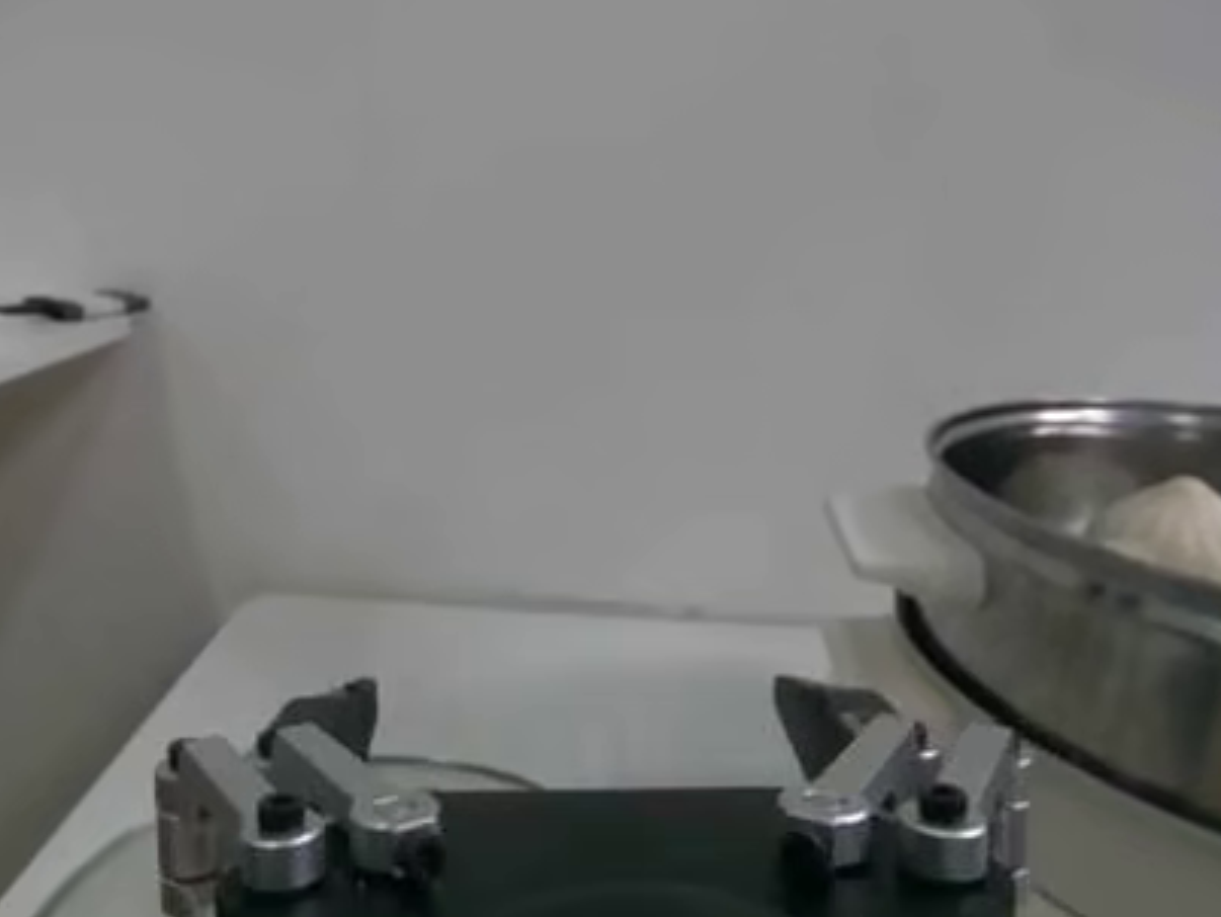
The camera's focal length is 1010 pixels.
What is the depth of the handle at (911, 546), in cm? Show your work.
True size: about 4.4 cm
Opposite edges: (842, 546), (967, 546)
Size in the image = 967 - 842 = 125 px
Distance from the camera = focal length * true size / size in the image = 1010 * 4.4 / 125 = 35.6 cm
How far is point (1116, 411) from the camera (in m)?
0.50
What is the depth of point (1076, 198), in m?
0.66
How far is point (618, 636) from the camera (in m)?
0.73
